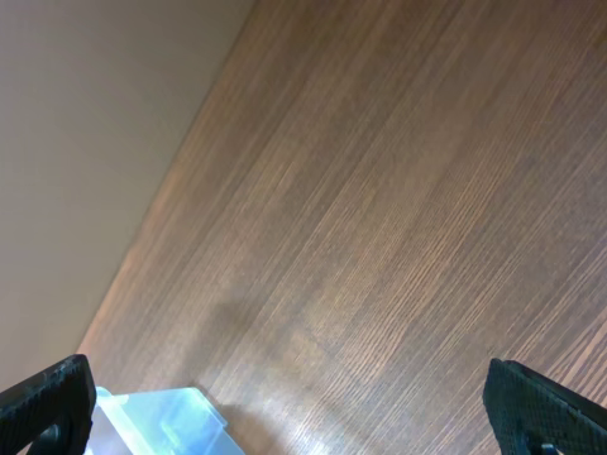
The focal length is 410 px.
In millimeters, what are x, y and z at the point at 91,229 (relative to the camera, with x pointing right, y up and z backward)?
(-283, -3, -544)

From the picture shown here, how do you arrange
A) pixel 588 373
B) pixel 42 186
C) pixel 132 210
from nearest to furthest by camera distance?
pixel 588 373 < pixel 42 186 < pixel 132 210

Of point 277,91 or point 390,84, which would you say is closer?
point 390,84

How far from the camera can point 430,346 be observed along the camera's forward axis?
1.243ft

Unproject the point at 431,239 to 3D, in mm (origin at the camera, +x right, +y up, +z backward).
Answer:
(123, -12, -393)

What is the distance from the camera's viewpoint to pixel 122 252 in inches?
23.33

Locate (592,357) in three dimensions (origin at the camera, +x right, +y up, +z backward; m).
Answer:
(0.227, -0.102, -0.321)

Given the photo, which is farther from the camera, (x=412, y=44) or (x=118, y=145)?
(x=118, y=145)

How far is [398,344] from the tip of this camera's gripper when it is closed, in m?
0.321

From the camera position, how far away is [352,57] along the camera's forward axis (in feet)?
1.521

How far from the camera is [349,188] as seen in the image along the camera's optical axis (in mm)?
441

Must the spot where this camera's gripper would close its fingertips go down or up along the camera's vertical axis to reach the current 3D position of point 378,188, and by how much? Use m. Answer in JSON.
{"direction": "up", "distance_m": 0.074}

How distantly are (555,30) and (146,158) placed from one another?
48.4cm

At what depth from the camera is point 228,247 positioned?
50.7 cm

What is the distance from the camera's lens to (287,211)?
47.4 centimetres

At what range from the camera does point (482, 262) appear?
36.9 cm

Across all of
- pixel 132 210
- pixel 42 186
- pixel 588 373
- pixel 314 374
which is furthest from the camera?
pixel 132 210

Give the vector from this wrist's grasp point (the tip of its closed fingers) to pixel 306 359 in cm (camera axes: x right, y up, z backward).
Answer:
(0.4, -10.6, -34.1)

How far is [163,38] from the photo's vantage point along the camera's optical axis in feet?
1.605

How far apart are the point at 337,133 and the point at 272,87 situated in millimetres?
116

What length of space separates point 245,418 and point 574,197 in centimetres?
39.5

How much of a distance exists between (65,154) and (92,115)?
0.057m

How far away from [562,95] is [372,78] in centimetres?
18.2

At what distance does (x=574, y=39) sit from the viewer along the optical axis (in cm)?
35.9

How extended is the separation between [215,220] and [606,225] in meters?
0.405

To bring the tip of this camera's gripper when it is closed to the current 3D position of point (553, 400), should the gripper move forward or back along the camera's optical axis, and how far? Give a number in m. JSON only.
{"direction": "back", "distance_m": 0.022}
